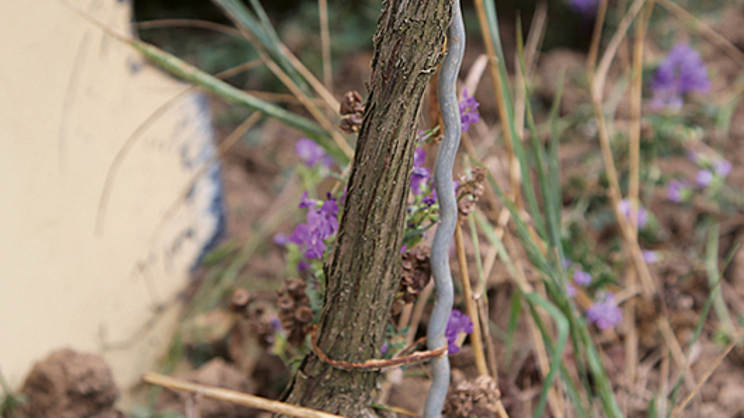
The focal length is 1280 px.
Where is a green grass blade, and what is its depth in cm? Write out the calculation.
Position in the image: (235, 94)
Edges: (122, 38), (344, 156)
Size in pixels = sqrt((344 - 122)**2 + (156 - 38)**2) = 251 px
Actual size ~ 11.4 cm
Distance from the camera = focal length * actual size / size in pixels = 1280 * 11.4 / 251 = 58.1 cm
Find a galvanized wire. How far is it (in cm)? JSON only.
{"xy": [444, 244], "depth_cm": 46.9}
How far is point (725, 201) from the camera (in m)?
0.73
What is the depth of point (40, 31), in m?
0.63
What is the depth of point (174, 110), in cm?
72.5
